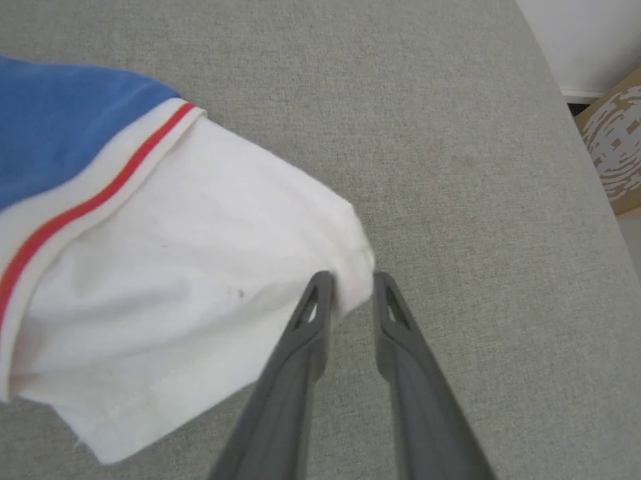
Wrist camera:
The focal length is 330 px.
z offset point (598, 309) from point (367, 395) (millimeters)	35
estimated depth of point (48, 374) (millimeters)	122
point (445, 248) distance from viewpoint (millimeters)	178
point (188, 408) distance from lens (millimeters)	127
